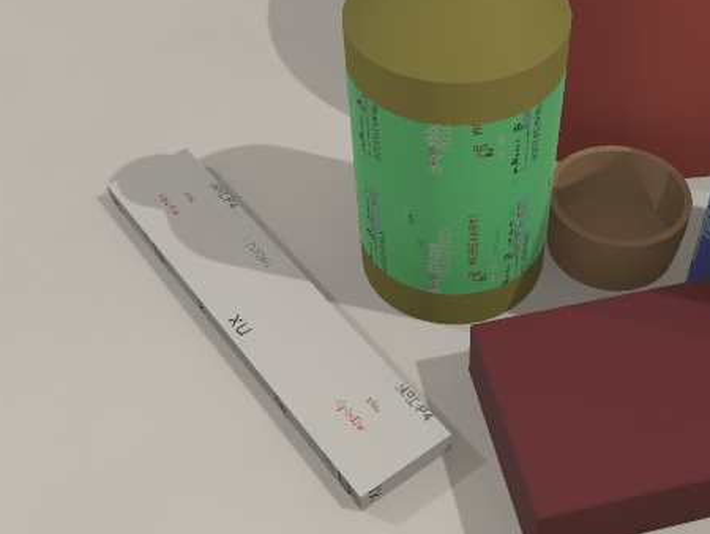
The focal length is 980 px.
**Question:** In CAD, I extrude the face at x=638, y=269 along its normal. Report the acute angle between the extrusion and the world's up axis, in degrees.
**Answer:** 86 degrees

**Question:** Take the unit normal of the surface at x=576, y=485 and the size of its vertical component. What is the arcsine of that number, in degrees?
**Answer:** 90 degrees

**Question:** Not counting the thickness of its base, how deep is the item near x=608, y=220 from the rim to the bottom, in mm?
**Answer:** 20 mm

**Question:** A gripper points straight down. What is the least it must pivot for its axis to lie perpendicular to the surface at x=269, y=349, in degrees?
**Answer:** 0 degrees

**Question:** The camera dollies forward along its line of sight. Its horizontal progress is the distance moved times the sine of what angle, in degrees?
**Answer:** 41 degrees

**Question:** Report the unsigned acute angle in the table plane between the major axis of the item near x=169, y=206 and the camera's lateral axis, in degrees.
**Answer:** 55 degrees

